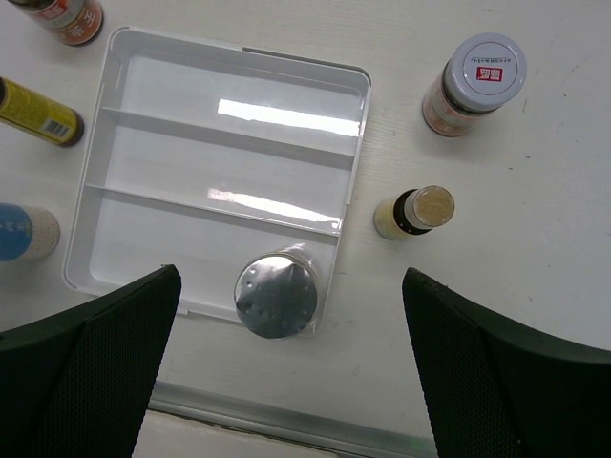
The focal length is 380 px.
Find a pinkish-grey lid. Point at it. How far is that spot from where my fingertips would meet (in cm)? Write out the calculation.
Where the fingertips would meet: at (289, 276), depth ~ 14.9 cm
Pinkish-grey lid: at (487, 67), depth ~ 30.4 cm
Ahead = object depth - fingertip depth = 30.4 - 14.9 = 15.5 cm
Right of the fingertips ~ 15.5 cm
Down from the fingertips ~ -15.4 cm
Straight-line distance = sqrt(ahead**2 + right**2 + down**2) = sqrt(15.5**2 + 15.5**2 + (-15.4)**2) = 26.8 cm
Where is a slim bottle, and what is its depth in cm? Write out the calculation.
Pixel: (26, 110)
Edges: (29, 133), (45, 97)
Size in pixels = sqrt((45 - 29)**2 + (133 - 97)**2) = 39 px
Actual size ~ 3.8 cm
Depth = focal length * actual size / size in pixels = 380 * 3.8 / 39 = 37.0 cm
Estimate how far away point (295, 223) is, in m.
0.399
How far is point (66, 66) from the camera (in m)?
0.420
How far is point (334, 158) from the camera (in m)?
0.397
